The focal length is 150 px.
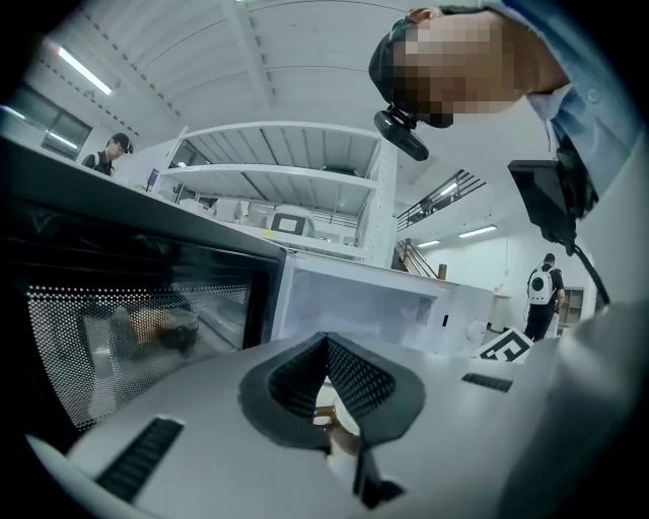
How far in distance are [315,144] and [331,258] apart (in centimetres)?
124.2

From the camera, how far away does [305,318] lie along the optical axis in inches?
19.41

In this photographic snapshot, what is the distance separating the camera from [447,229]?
386.5 centimetres

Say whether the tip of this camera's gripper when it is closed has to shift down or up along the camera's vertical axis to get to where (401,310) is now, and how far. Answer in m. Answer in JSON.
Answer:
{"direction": "down", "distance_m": 0.092}

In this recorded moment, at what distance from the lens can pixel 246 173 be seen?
0.968 m

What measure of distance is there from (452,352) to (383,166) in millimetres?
977

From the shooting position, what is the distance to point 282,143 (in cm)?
110.4

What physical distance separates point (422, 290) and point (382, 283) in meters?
0.077

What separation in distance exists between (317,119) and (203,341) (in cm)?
228.8

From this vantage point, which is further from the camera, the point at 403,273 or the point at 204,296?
the point at 403,273

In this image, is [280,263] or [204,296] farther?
[280,263]

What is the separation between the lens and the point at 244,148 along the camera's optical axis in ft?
3.909

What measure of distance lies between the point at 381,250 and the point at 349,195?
0.524 m

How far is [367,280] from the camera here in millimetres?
253

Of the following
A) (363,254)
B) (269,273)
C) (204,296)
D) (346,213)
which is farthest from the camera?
(346,213)

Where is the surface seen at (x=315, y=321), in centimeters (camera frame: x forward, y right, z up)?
(50.7, -3.1, -21.9)

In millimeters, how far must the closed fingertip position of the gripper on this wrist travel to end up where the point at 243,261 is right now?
120

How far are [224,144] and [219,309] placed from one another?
1.748m

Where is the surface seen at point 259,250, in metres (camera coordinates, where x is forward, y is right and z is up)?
(0.176, -0.079, 0.010)

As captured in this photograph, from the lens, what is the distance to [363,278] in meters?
0.254

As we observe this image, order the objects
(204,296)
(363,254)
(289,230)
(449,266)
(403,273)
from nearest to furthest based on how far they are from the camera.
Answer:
1. (204,296)
2. (403,273)
3. (363,254)
4. (289,230)
5. (449,266)

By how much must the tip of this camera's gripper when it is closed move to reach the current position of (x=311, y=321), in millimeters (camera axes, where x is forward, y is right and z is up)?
(389, -52, -162)

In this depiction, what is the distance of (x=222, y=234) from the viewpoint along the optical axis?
11.9 centimetres

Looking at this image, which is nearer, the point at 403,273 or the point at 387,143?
the point at 403,273

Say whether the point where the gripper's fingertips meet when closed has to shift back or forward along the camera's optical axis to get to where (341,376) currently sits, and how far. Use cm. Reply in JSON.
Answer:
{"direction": "back", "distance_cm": 2.7}

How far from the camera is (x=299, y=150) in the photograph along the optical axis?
3.867 ft

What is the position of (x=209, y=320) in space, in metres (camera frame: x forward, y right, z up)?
(0.132, -0.121, -0.065)
